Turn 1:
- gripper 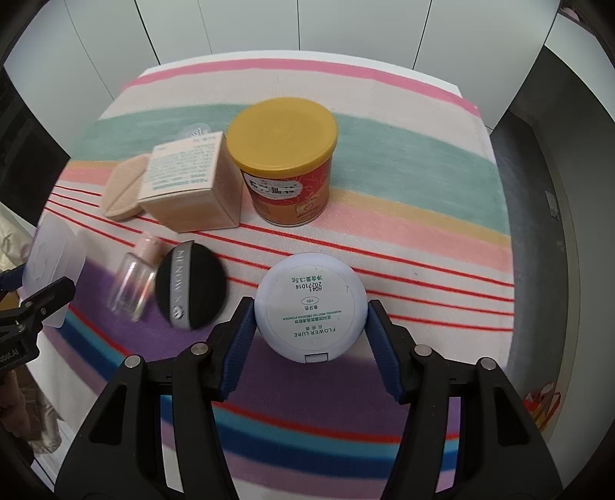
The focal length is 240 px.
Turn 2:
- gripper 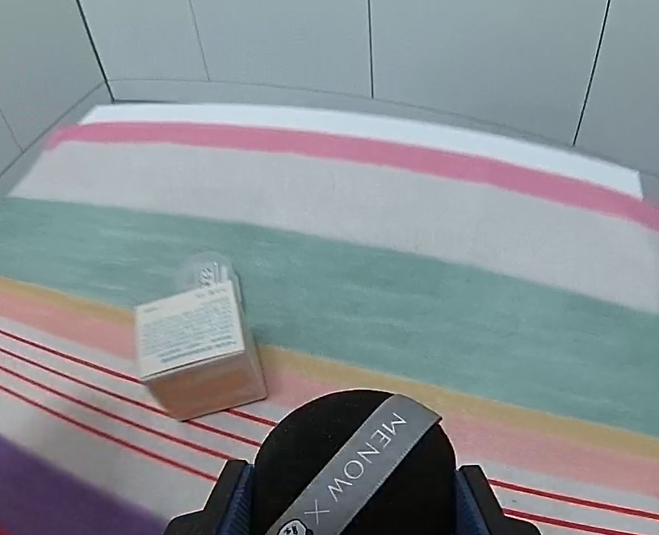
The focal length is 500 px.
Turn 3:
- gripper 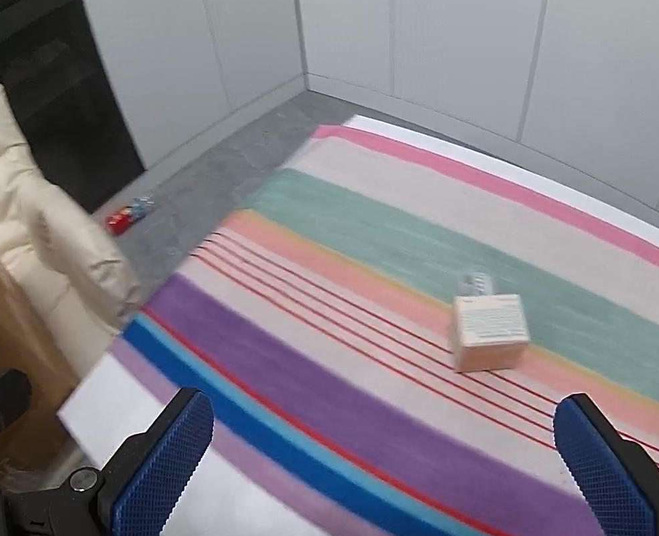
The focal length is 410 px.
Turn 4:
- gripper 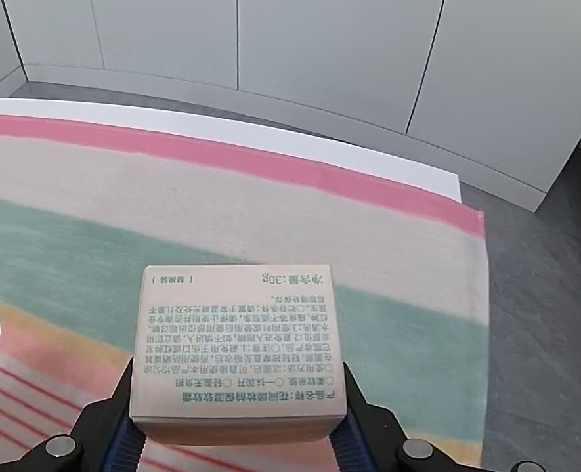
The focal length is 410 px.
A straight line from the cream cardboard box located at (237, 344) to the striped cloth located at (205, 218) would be 21 centimetres long.
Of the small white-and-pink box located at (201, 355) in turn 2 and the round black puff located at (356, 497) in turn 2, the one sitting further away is the small white-and-pink box.
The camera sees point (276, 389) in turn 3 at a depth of 33 centimetres.
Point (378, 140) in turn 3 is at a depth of 53 centimetres.
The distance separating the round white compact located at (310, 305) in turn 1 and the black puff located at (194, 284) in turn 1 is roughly 7 centimetres.
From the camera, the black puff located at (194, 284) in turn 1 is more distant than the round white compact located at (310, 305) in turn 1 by 2 centimetres.
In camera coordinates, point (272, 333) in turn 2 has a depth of 28 centimetres.
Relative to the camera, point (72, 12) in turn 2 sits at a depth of 122 centimetres.
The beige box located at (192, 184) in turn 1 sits 11 centimetres from the camera.
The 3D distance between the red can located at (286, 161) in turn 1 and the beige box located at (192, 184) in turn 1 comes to 5 centimetres.
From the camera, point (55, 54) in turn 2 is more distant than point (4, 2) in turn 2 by 24 centimetres.
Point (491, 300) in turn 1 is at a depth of 14 centimetres.
